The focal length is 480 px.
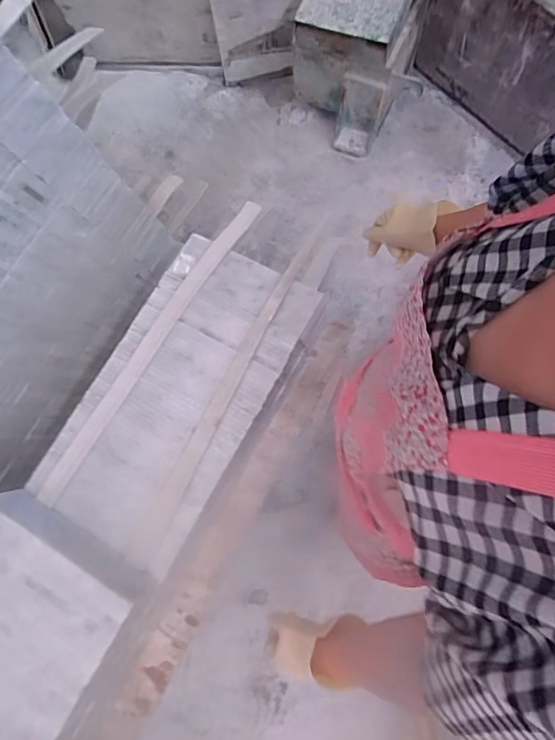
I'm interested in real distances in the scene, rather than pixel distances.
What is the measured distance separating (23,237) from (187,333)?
1.054 ft

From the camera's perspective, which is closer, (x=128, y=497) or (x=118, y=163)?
(x=128, y=497)

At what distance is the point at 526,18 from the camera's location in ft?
4.006

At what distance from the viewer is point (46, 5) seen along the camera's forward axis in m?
1.562

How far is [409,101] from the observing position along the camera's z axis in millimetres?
1634

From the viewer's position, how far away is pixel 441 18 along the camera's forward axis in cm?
148.1

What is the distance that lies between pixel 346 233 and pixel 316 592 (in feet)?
3.385

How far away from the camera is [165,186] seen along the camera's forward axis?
1.151 m

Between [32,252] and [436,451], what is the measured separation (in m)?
0.751

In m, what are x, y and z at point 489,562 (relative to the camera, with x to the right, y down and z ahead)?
(0.108, 0.097, 0.250)

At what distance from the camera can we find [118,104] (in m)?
1.688

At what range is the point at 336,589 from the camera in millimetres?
1238

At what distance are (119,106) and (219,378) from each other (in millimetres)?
1333

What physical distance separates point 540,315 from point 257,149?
156.5 centimetres

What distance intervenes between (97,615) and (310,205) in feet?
4.134

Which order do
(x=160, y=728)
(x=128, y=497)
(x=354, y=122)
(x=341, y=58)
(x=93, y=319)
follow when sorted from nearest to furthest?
(x=128, y=497) < (x=93, y=319) < (x=160, y=728) < (x=341, y=58) < (x=354, y=122)

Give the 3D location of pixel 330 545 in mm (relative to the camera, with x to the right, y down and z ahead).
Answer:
(139, 454, 1273)

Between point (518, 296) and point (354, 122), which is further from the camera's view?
point (354, 122)

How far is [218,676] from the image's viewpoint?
1.189 meters

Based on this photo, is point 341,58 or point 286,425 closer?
point 286,425

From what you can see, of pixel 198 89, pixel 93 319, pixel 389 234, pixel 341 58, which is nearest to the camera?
pixel 389 234

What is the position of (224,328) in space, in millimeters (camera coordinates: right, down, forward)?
(-102, -83, 923)

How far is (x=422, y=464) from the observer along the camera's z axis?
0.918 ft
